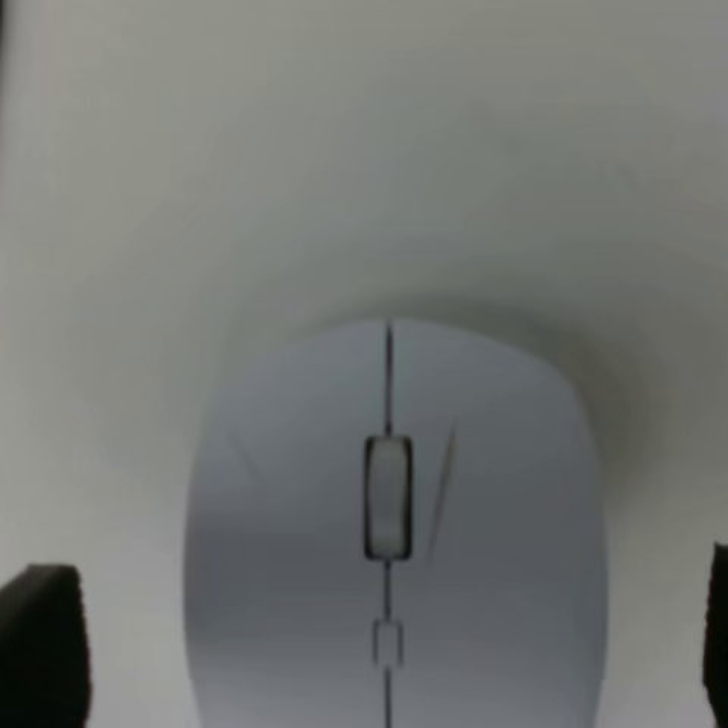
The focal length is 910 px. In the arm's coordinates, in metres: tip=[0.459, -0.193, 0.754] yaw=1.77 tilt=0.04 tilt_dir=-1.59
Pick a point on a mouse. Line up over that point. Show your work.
Mouse: pixel (396, 552)
Where the gripper would land: (396, 566)
Error right in the picture ≈ 0.000 m
Error up in the picture ≈ 0.001 m
Picture right, in the arm's axes = (cos(yaw), sin(yaw)) = (cos(1.77), sin(1.77)) = (-0.198, 0.980)
Picture up, in the arm's axes = (-sin(yaw), cos(yaw)) = (-0.980, -0.198)
Move = error right * picture right + error up * picture up = 0.000 * (-0.198, 0.980) + 0.001 * (-0.980, -0.198) = (-0.001, 0.000) m
Goal = tip + move = (0.459, -0.193) + (-0.001, 0.000) = (0.458, -0.193) m
Length of the move = sqrt((-0.001)^2 + 0.000^2) = 0.001 m
Already lined up (within 0.02 m)? 0.001 < 0.02, so yes
